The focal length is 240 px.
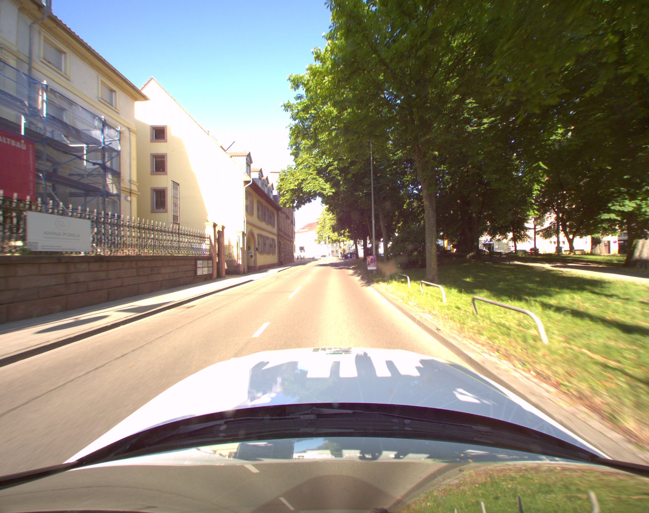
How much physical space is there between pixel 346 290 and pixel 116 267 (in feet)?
26.9

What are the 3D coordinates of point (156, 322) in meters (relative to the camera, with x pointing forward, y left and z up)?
(5.86, 4.17, -1.61)

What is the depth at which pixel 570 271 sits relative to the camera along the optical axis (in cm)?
1050

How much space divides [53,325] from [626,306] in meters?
12.3

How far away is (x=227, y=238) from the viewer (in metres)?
20.3

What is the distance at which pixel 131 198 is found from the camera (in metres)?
16.3

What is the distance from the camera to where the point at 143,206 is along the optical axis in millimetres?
20192

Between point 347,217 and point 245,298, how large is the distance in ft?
94.4

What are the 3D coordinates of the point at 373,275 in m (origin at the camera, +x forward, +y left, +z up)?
(14.36, -2.64, -1.17)

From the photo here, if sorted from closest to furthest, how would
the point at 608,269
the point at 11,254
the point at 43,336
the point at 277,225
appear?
1. the point at 43,336
2. the point at 11,254
3. the point at 608,269
4. the point at 277,225

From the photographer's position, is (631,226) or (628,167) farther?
(631,226)

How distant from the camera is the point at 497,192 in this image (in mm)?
20201

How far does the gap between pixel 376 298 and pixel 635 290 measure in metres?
6.69

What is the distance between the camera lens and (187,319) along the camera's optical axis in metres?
6.04

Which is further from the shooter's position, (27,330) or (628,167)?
(628,167)

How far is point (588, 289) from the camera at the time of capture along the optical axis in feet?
22.5

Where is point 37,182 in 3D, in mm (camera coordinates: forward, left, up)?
(8025, 9650, 2360)

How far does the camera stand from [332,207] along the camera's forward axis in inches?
1067

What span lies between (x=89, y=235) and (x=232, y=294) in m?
4.68

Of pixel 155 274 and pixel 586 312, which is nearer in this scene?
pixel 586 312

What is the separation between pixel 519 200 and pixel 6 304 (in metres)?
38.6

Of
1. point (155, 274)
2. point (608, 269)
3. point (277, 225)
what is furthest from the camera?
point (277, 225)

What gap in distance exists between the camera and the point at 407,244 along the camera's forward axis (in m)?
16.5
